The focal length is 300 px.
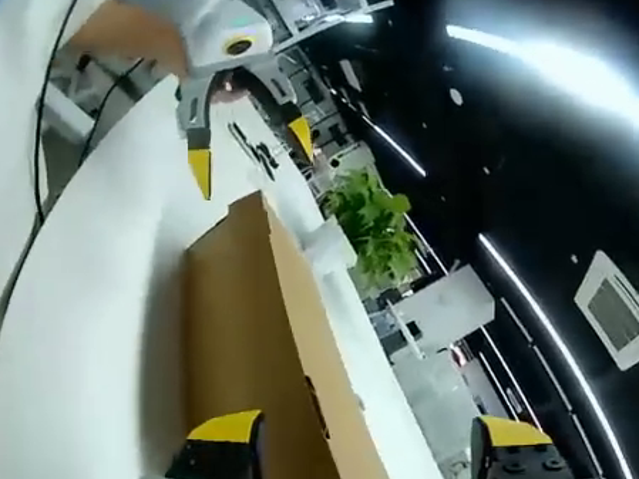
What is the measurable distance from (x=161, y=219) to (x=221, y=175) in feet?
0.93

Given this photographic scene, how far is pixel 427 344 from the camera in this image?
5.14 meters

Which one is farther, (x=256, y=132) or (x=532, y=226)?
(x=532, y=226)

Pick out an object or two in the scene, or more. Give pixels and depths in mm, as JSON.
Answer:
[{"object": "potted plant", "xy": [372, 223], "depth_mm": 803}]

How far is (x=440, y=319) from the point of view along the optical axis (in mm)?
5187

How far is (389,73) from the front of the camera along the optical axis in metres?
4.10

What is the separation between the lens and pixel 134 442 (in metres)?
0.13

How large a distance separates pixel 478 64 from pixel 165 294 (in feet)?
9.99

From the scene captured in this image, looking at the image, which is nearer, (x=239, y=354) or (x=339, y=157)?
(x=239, y=354)

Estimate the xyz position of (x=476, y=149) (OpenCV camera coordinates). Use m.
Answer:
(1.810, -1.142, 3.129)

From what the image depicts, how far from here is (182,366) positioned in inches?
8.61

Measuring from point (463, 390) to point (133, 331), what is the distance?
4.118 feet

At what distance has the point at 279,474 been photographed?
12.8 cm

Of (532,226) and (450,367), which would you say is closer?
(450,367)

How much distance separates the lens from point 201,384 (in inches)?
7.84

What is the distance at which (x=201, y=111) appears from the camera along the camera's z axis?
0.25 metres

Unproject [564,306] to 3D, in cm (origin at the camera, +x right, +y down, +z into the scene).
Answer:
(278.7, 66.8, 252.5)

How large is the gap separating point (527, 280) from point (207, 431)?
4.20 metres
